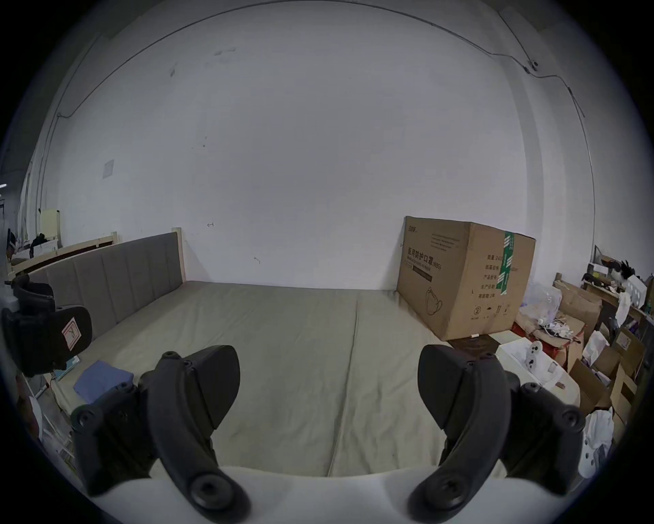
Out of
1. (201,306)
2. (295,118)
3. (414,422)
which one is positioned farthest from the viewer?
(295,118)

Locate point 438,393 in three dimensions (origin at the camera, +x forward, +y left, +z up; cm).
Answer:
(7.0, -5.4, -6.4)

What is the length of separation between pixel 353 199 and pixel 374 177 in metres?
0.19

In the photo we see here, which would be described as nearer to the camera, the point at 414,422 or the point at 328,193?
the point at 414,422

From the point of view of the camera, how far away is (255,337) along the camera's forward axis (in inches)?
26.19

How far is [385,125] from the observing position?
3.248ft

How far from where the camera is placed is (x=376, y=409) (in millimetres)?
389

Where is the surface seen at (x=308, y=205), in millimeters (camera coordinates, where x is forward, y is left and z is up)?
(1107, 112, 335)

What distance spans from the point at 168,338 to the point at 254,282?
69.4cm

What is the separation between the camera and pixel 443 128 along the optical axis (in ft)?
3.23

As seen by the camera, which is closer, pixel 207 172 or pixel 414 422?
pixel 414 422

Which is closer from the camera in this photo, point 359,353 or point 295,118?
point 359,353

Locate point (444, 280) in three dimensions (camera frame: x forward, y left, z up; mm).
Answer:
(730, -499, -77)

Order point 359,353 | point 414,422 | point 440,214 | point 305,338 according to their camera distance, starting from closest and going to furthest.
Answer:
point 414,422 < point 359,353 < point 305,338 < point 440,214

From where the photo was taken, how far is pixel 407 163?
3.473 feet

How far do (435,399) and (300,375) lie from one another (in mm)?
525

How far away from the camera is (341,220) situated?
1139mm

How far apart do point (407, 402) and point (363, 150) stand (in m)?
1.22

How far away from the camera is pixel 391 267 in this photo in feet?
4.02

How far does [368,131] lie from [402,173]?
334mm

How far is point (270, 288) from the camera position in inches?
45.15

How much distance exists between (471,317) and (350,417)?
2.104ft

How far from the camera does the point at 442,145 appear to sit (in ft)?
3.35
